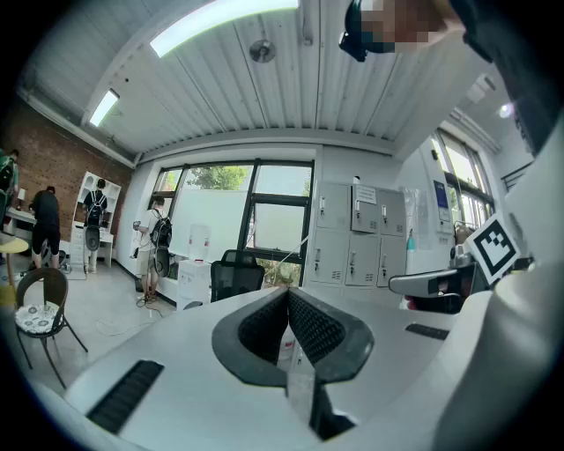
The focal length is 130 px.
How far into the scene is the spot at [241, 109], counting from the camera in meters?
1.46 metres
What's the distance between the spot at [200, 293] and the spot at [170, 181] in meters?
2.74 metres
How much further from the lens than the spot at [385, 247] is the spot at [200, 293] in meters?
0.31 metres
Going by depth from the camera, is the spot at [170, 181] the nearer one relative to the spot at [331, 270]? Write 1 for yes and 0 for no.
0
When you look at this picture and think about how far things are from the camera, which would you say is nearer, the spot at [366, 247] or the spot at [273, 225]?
the spot at [366, 247]
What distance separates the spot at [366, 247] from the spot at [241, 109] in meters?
2.26 metres
